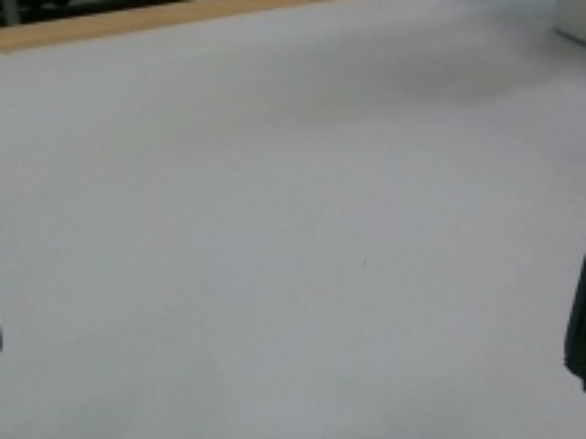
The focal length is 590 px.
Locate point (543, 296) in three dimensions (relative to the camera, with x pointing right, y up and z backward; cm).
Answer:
(9.7, -3.0, -24.1)

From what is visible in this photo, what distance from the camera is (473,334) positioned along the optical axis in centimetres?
22.2

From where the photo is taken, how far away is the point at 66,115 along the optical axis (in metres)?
0.314

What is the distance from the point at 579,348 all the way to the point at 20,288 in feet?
0.621

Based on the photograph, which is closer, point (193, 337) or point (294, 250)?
point (193, 337)

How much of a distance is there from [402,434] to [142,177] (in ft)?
0.537

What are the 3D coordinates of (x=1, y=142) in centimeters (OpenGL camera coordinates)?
(-15.0, 4.0, -28.8)

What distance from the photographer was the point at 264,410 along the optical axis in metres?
0.186

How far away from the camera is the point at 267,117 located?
33.2 centimetres

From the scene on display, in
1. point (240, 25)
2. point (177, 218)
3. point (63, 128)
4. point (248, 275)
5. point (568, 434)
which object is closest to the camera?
point (568, 434)

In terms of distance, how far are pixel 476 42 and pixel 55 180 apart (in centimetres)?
32.1

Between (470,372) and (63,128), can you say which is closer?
(470,372)

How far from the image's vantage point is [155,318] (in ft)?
0.689

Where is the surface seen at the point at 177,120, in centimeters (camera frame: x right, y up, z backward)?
(-6.4, 5.4, -31.9)

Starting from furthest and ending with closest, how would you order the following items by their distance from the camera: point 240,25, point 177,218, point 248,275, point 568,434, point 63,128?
point 240,25, point 63,128, point 177,218, point 248,275, point 568,434

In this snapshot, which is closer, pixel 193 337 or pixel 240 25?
pixel 193 337

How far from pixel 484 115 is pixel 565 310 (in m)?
0.153

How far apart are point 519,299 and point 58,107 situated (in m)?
0.252

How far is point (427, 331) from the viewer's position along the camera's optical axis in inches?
8.65

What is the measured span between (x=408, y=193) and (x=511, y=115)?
11.3cm

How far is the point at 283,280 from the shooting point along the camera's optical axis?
0.232 m

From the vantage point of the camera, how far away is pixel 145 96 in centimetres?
33.8

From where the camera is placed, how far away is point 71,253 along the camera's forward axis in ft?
0.757
